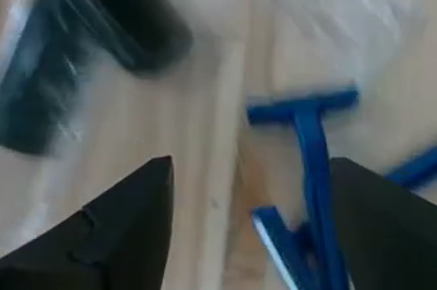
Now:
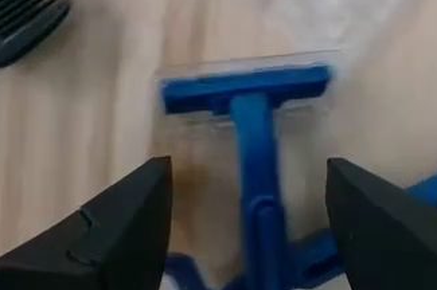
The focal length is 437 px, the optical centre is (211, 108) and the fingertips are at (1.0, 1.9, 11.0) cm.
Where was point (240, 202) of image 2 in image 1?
[303, 179]
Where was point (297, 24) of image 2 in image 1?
[333, 51]
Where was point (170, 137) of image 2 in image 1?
[252, 131]
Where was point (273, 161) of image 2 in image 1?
[325, 151]
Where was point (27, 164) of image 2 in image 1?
[157, 144]
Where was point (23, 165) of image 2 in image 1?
[154, 145]
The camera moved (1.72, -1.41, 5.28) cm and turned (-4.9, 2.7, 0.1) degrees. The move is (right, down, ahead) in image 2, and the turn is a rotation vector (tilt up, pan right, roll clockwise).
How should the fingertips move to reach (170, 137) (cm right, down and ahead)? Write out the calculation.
Same point in image 1: (252, 131)
Lens distortion: small
With the camera's turn undone = (252, 131) rotated by (4.9, -2.7, -0.1) degrees = (231, 94)
Disparity in x = 231 - 170 = 61 px
Pixels from centre = 231 - 211 = 20 px
Depth = (focal length × move right - pixels from centre × move ahead) / disparity = (437 × 1.72 - 20 × 5.28) / 61 = (751.64 - 105.6) / 61 = 646.04 / 61 = 10.6 cm
Right of the camera = (x - centre x) × depth / focal length = (170 - 211) × 10.6 / 437 = -1.0 cm
Down from the camera = (y - centre y) × depth / focal length = (137 - 108) × 10.6 / 437 = 0.7 cm
From the fingertips = (right, down, depth) - fingertips = (-1.0, 0.7, 10.6) - (1.0, 1.9, 11.0) = (-2.0, -1.2, -0.4) cm
Is that point where the fingertips would close? maybe
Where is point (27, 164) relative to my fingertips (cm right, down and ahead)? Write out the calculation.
Same point in image 1: (157, 144)
Lens distortion: small
With the camera's turn undone = (157, 144) rotated by (4.9, -2.7, -0.1) degrees = (136, 107)
Disparity in x = 136 - 27 = 109 px
Pixels from centre = 136 - 211 = -75 px
Depth = (focal length × move right - pixels from centre × move ahead) / disparity = (437 × 1.72 - (-75) × 5.28) / 109 = (751.64 - (-396)) / 109 = 1147.64 / 109 = 10.5 cm
Right of the camera = (x - centre x) × depth / focal length = (27 - 211) × 10.5 / 437 = -4.4 cm
Down from the camera = (y - centre y) × depth / focal length = (164 - 108) × 10.5 / 437 = 1.3 cm
From the fingertips = (right, down, depth) - fingertips = (-4.4, 1.3, 10.5) - (1.0, 1.9, 11.0) = (-5.4, -0.6, -0.5) cm
Is that point where the fingertips would close? no
